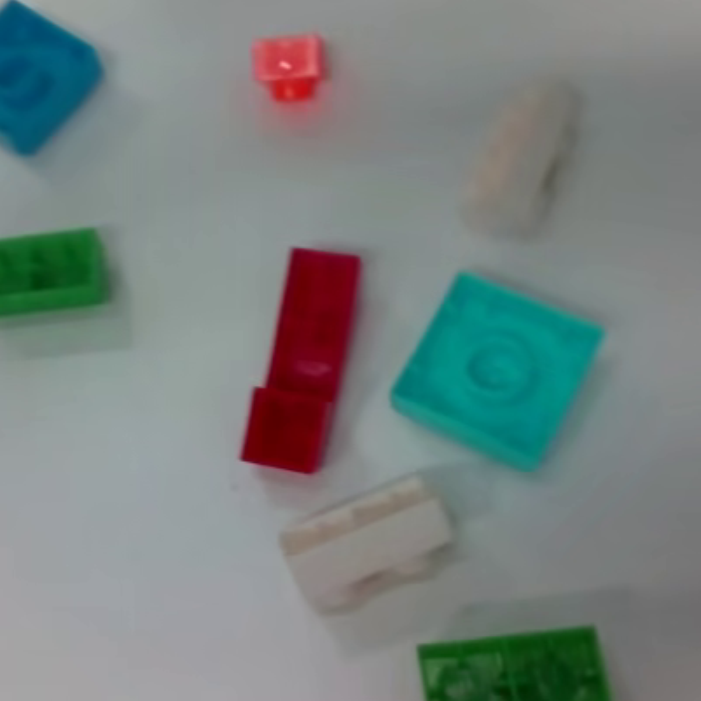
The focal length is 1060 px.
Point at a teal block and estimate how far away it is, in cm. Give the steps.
Pixel: (499, 371)
Edge pixels: (424, 332), (571, 405)
Size in the image = √((571 - 424)² + (405 - 332)²) = 164 px
Real size ≈ 3.2 cm
Depth = focal length × real size / size in the image = 1060 × 3.2 / 164 = 20.7 cm
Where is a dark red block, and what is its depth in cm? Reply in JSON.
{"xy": [303, 359], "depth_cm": 22.4}
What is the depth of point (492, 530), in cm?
21.1
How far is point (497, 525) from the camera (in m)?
0.211
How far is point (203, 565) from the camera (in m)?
0.219
